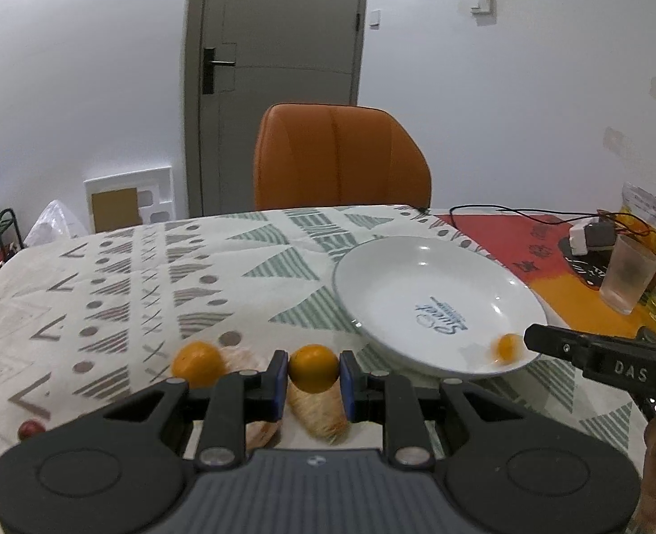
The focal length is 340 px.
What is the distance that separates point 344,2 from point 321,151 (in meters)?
1.25

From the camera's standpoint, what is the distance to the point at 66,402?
0.563ft

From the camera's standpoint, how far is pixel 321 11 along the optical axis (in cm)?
132.5

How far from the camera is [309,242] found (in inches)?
16.11

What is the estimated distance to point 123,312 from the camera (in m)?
0.27

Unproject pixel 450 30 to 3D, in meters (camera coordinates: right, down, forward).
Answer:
(0.460, -0.876, 0.948)

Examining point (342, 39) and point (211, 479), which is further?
point (342, 39)

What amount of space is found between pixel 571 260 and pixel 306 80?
1466 millimetres

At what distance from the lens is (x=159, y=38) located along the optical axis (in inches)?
43.66

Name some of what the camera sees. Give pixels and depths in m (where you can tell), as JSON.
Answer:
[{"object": "orange chair", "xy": [341, 158], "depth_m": 0.796}, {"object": "frosted glass", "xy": [627, 275]}, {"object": "white plate", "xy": [389, 267], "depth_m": 0.346}, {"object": "small red fruit", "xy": [30, 428]}]

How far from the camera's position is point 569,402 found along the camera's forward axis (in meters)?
0.22

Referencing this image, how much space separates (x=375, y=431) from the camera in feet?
0.65

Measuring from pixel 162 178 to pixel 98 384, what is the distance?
1477 millimetres

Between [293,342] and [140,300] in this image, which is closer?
[293,342]

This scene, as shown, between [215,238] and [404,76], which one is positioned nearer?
[215,238]

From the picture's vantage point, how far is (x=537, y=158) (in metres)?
0.79

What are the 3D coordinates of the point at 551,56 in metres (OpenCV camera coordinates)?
(0.624, -0.588, 0.631)

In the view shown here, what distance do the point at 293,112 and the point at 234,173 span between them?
0.97 m
